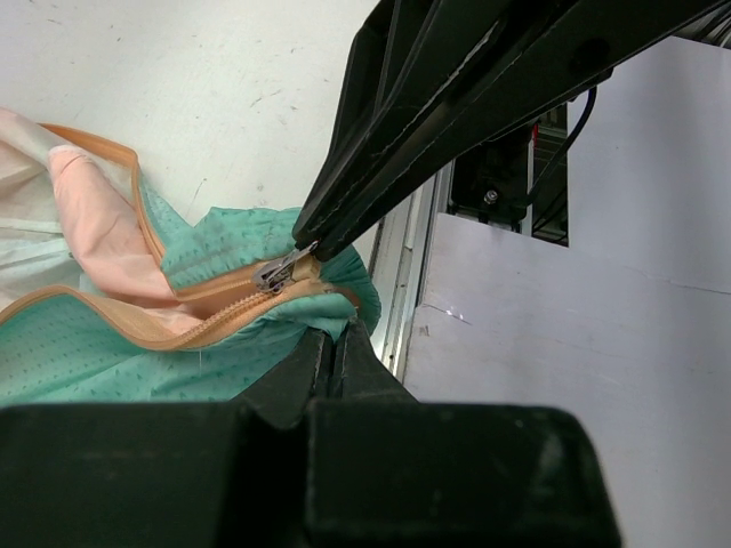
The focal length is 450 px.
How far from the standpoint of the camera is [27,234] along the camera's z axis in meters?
0.332

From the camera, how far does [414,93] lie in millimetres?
104

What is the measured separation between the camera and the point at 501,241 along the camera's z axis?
1.280 ft

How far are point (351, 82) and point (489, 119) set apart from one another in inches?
2.05

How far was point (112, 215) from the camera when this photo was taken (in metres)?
0.298

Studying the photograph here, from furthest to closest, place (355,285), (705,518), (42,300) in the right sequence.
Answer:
(705,518) > (42,300) > (355,285)

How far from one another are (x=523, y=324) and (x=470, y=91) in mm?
287

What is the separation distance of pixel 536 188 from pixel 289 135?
23.6cm

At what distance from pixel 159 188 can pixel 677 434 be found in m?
0.455

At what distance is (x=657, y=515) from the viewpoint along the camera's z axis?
1.007ft

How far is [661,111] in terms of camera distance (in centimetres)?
49.5

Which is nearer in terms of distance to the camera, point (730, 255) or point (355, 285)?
point (355, 285)

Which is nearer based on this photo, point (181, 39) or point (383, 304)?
point (383, 304)

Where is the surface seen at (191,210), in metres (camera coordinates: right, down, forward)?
(-0.137, -0.056, 0.370)

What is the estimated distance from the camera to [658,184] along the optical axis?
0.449 metres

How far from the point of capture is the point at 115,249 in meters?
0.287

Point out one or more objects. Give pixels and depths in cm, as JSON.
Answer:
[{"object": "zipper", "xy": [217, 323], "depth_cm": 14.9}]

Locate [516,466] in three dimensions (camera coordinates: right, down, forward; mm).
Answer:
(11, 13, 32)
